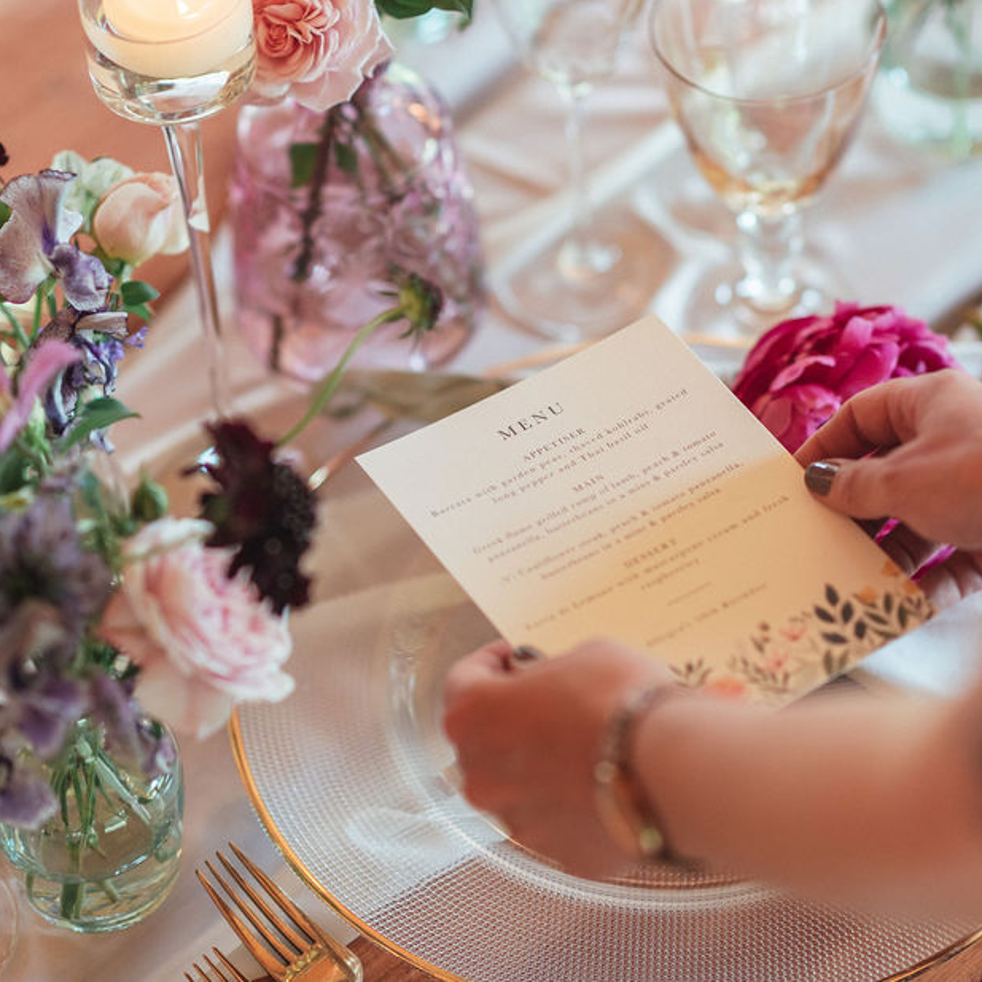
Farther one, the gold-rimmed wine glass at (769, 113) or the flower arrangement in vase at (59, 516)?
the gold-rimmed wine glass
Along its longest axis, how long is the menu card at (645, 522)?
17.0cm
Camera-to-menu card at (645, 522) range?
69.1cm
